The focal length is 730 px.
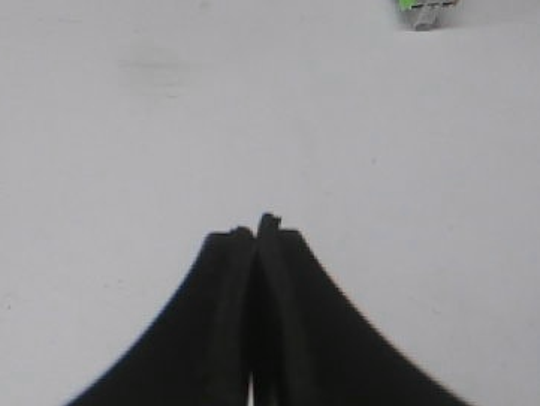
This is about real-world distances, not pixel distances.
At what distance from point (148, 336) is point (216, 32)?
0.354 metres

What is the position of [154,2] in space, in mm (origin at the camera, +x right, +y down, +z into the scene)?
(-69, -119, 425)

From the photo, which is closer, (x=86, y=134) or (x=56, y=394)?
(x=56, y=394)

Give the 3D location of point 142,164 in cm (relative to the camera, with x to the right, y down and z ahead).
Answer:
(-6.6, -2.0, 38.1)

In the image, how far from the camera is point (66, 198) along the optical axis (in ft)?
1.206

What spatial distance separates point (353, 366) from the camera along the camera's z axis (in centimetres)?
8.0

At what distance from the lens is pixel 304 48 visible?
42.6cm

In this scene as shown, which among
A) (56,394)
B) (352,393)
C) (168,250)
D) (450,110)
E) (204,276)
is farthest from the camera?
(450,110)

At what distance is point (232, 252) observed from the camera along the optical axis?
115mm

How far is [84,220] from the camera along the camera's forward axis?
364mm

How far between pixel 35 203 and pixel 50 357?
0.076 m

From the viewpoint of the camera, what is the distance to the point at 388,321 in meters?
0.365

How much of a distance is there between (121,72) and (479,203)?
0.679ft

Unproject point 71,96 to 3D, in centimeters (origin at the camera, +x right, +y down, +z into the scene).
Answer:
(-10.8, -5.7, 39.1)

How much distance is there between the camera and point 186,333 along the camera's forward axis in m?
0.088

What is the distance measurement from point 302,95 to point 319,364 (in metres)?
0.342

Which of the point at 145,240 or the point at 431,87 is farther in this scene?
the point at 431,87

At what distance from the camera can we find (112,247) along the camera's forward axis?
1.184 feet

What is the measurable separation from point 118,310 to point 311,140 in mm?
136

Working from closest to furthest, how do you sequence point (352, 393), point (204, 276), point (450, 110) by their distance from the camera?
point (352, 393) < point (204, 276) < point (450, 110)

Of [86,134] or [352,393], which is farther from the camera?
[86,134]

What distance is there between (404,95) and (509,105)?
61mm

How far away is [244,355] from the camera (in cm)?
9.8
